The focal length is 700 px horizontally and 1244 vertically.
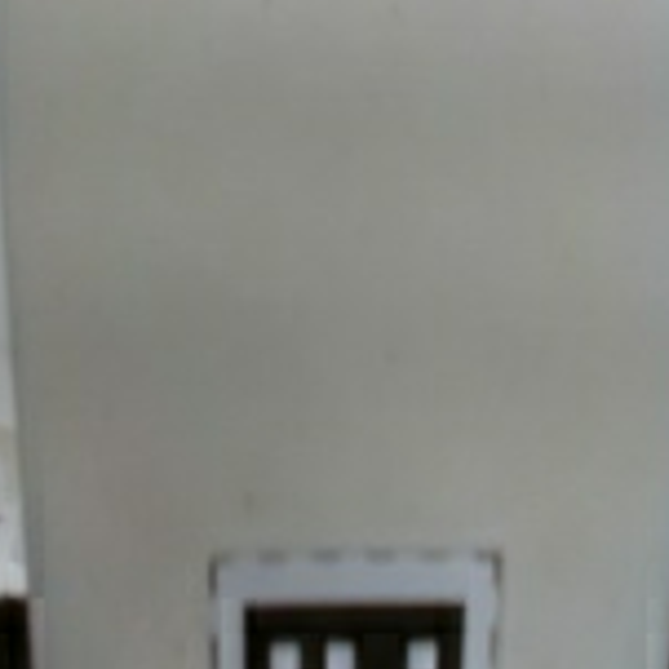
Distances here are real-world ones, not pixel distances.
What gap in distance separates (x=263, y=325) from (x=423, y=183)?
16 mm

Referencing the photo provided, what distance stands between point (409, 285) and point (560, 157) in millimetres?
15

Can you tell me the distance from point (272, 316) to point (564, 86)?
2.8 cm

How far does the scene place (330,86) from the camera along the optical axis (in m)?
0.060

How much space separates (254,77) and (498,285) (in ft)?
0.080

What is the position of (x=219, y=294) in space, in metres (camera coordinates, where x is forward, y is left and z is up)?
(0.062, 0.010, 0.002)

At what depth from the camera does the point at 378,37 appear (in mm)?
60

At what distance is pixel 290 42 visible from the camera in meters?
0.060

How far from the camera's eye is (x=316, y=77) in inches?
2.37

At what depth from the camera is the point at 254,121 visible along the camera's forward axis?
0.060 metres

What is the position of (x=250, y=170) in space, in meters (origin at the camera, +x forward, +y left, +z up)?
(0.061, 0.007, 0.008)

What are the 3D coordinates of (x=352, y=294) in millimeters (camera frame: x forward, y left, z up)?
(63, -2, 2)

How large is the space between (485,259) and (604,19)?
1.5 cm

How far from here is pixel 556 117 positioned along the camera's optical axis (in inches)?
2.46

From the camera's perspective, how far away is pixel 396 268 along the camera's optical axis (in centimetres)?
6.3

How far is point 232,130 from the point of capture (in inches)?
2.38

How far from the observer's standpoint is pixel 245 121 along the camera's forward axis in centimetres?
6.0
